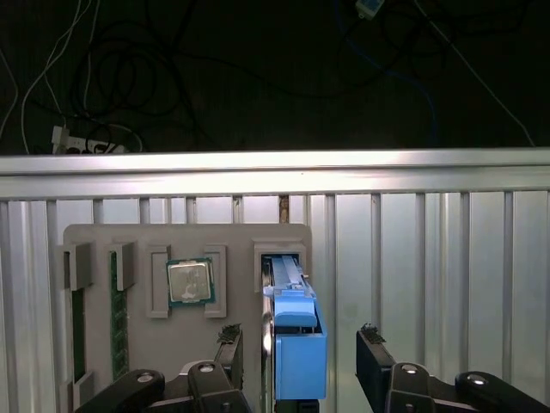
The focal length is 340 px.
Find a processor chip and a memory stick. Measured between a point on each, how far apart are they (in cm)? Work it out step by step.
Processor chip: at (190, 280), depth ~ 27.2 cm
Memory stick: at (114, 319), depth ~ 26.2 cm
Offset across the image ~ 6.3 cm
Depth offset = 27.2 - 26.2 = 1.0 cm
Straight-line distance = sqrt(offset across the image**2 + depth offset**2) = sqrt(6.3**2 + 1.0**2) = 6.4 cm
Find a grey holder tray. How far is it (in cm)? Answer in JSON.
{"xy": [138, 245], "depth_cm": 28.1}
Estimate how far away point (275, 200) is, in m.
0.292
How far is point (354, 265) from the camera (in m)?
0.296
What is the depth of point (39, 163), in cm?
28.5
